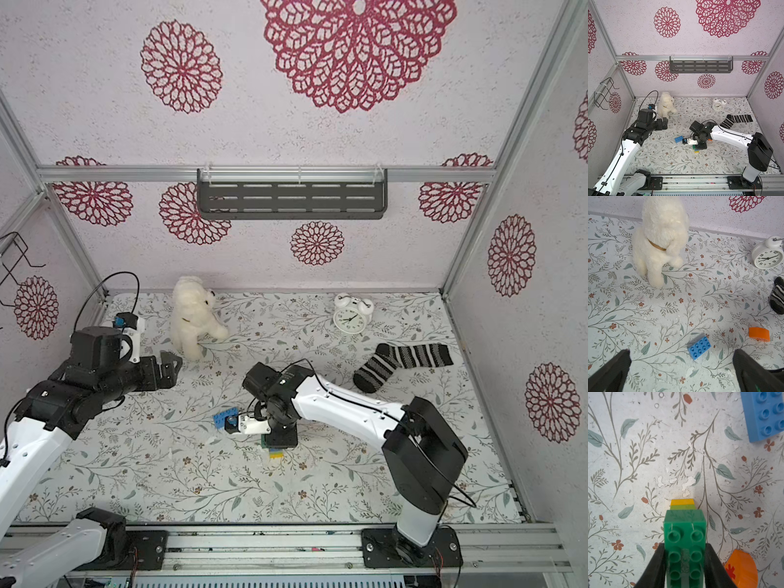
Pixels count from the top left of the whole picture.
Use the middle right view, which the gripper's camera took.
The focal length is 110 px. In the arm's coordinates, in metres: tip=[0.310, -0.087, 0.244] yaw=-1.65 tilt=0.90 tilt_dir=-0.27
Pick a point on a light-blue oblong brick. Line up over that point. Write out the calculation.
Light-blue oblong brick: at (699, 347)
Spot straight below the gripper: (665, 346)
Gap right in the image ≈ 0.097 m
Gap up in the image ≈ -0.001 m
Image right, in the arm's axes = (cos(yaw), sin(yaw)) = (cos(-1.65), sin(-1.65)) = (-0.079, -0.997)
Image up, in the arm's axes = (-sin(yaw), cos(yaw)) = (0.997, -0.079)
Move = gap right × image right + gap up × image up = 0.097 × (-0.079, -0.997) + (-0.001) × (0.997, -0.079) = (-0.009, -0.097) m
Goal = tip + move = (0.310, -0.087) + (-0.009, -0.097) = (0.301, -0.184) m
Length of the move = √((-0.009)² + (-0.097)²) = 0.097 m
Lined up before moving (within 0.02 m)? 0.097 ≥ 0.02, so no
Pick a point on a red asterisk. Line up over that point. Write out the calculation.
Red asterisk: at (758, 334)
Spot straight below the gripper: (665, 346)
Gap right in the image ≈ 0.303 m
Gap up in the image ≈ 0.035 m
Image right, in the arm's axes = (cos(yaw), sin(yaw)) = (cos(-1.65), sin(-1.65)) = (-0.079, -0.997)
Image up, in the arm's axes = (-sin(yaw), cos(yaw)) = (0.997, -0.079)
Move = gap right × image right + gap up × image up = 0.303 × (-0.079, -0.997) + 0.035 × (0.997, -0.079) = (0.011, -0.305) m
Goal = tip + move = (0.310, -0.087) + (0.011, -0.305) = (0.321, -0.392) m
Length of the move = √(0.011² + (-0.305)²) = 0.305 m
Lined up before moving (within 0.02 m)? 0.305 ≥ 0.02, so no
